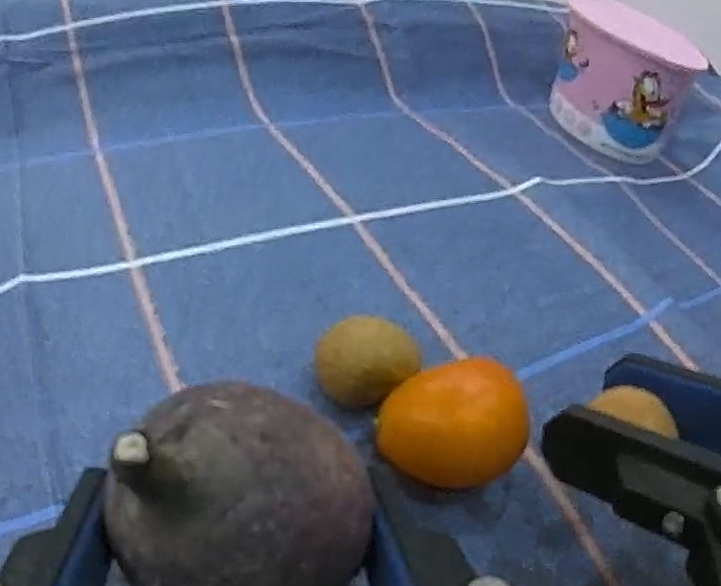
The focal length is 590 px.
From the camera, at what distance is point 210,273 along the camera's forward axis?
0.202 metres

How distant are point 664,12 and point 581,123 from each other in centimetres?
70.3

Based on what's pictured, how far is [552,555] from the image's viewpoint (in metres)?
0.142

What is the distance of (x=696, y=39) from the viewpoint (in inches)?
31.69

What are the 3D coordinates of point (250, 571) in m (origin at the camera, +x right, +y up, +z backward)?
(-0.015, -0.042, -0.081)

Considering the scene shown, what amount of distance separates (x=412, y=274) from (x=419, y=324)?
0.084ft

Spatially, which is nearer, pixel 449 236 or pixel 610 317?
pixel 610 317

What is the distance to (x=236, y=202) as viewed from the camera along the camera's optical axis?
237mm

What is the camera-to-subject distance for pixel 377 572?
9.5cm

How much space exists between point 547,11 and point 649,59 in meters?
0.140

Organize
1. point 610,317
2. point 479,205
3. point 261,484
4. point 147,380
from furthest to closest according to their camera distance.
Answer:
point 479,205 → point 610,317 → point 147,380 → point 261,484

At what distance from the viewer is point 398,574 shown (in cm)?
8.5

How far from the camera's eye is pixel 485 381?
144 millimetres

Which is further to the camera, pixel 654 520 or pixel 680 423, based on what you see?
pixel 680 423

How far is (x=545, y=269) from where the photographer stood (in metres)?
0.233

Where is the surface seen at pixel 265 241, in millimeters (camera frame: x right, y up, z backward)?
(-36, 20, -220)

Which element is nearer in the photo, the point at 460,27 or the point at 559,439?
the point at 559,439

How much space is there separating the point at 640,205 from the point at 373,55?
0.593ft

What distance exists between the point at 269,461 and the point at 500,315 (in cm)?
13.9

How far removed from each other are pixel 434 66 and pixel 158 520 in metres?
0.344

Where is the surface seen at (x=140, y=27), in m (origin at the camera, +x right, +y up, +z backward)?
(-0.115, 0.151, -0.285)

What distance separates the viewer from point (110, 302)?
18.3 cm

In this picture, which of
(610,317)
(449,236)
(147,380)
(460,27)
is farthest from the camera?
(460,27)
